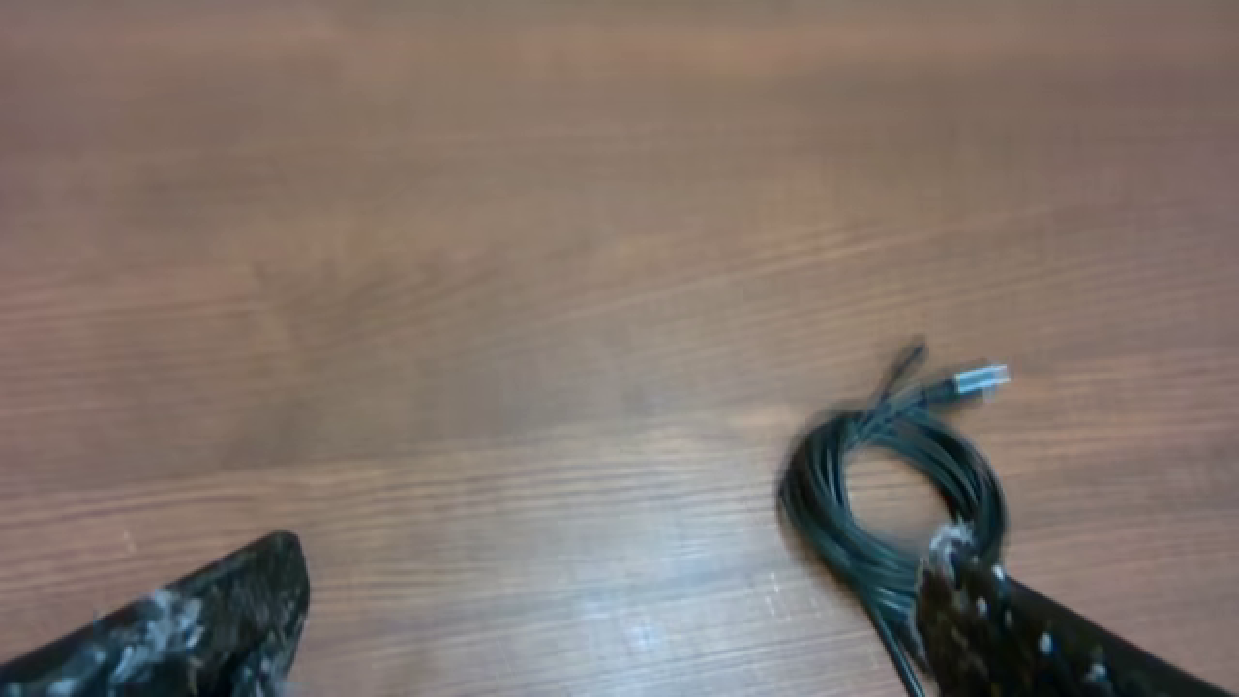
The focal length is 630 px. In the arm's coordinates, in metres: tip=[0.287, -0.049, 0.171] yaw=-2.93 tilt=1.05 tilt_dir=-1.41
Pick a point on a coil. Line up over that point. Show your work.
Coil: pixel (895, 486)
Spot straight below the gripper: (568, 694)
Offset right in the image ≈ 0.154 m
Offset up in the image ≈ 0.093 m
Image right, in the arm's axes = (cos(yaw), sin(yaw)) = (cos(-2.93), sin(-2.93)) = (-0.978, -0.210)
Image up, in the arm's axes = (-sin(yaw), cos(yaw)) = (0.210, -0.978)
Move = offset right × image right + offset up × image up = 0.154 × (-0.978, -0.210) + 0.093 × (0.210, -0.978) = (-0.131, -0.123) m
Goal = tip + move = (0.287, -0.049) + (-0.131, -0.123) = (0.156, -0.172) m
Distance to move = √((-0.131)² + (-0.123)²) = 0.180 m
Lined up before the move (within 0.02 m)? 0.180 ≥ 0.02, so no
